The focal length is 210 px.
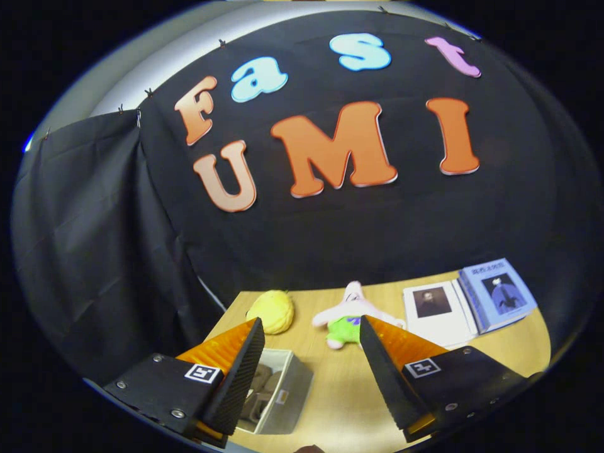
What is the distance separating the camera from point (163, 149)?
84.9 centimetres

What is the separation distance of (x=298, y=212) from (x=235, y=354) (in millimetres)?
690

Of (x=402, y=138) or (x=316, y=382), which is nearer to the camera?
(x=316, y=382)

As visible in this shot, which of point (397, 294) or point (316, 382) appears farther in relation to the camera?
point (397, 294)

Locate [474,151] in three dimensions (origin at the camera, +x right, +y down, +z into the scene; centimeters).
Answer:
(57.7, -30.4, 47.0)

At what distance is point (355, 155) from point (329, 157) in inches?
3.37

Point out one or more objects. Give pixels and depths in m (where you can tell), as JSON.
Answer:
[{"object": "wooden table", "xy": [341, 402]}, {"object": "blue book", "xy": [499, 292]}, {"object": "white book", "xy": [438, 313], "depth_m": 0.424}, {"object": "brownish shoe", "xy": [259, 393]}, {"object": "light grey storage box", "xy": [287, 396]}, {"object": "yellow fuzzy ball", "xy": [272, 309], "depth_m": 0.578}]

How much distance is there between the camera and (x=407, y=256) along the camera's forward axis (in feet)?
2.25

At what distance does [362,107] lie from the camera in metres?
0.53

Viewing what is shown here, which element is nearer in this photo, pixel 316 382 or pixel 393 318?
pixel 316 382

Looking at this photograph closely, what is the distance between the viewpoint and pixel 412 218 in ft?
2.07

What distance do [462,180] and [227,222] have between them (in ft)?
3.18

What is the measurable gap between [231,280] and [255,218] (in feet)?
1.61

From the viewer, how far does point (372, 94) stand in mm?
512

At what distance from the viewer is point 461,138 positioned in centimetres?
47.1

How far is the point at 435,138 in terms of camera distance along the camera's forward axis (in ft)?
1.66

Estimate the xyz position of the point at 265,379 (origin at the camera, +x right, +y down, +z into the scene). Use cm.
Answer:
(-10.3, 45.5, 39.0)

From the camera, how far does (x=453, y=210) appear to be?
1.864ft
